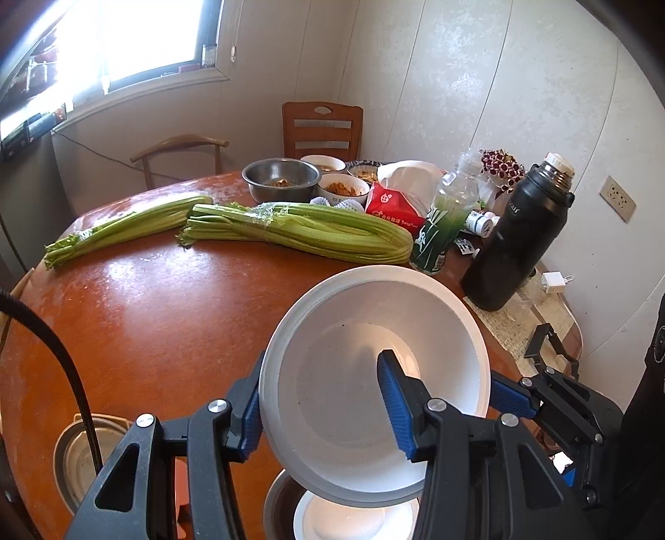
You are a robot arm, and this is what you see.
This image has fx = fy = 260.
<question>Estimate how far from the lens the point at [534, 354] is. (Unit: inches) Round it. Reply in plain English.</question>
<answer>Estimated at 13 in.</answer>
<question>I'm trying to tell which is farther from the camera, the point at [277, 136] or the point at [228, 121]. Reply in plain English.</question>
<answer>The point at [277, 136] is the more distant one.</answer>
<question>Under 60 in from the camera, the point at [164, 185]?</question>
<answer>yes</answer>
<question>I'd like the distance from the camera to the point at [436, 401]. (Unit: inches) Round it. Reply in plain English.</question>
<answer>Its depth is about 3 in.</answer>
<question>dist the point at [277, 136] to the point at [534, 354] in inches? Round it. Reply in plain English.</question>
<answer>Close to 55 in.</answer>
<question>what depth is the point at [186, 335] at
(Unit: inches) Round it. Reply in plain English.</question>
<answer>I'd estimate 11 in.</answer>
